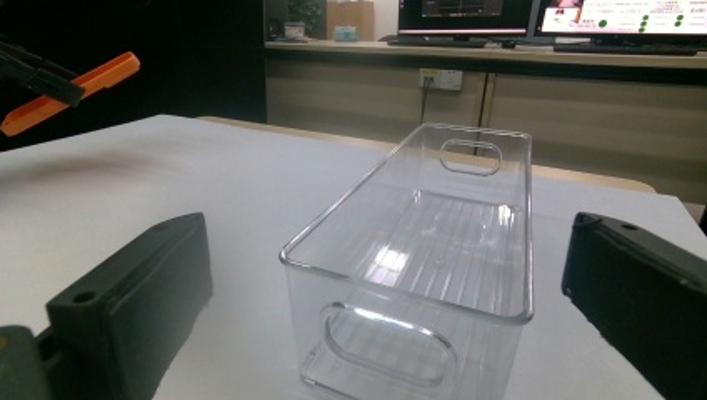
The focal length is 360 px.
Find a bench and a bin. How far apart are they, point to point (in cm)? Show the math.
Bench: pixel (574, 57), depth: about 99.2 cm
Bin: pixel (417, 242), depth: about 29.8 cm
Gap across the image: about 70.3 cm
Depth gap = 99.2 - 29.8 = 69.4 cm
Total distance = sqrt(gap across the image^2 + depth gap^2) = sqrt(70.3^2 + 69.4^2) = 98.8 cm
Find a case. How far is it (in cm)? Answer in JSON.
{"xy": [109, 74], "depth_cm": 40.4}
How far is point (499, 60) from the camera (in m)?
1.06
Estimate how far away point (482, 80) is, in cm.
143.8
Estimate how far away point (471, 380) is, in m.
0.14
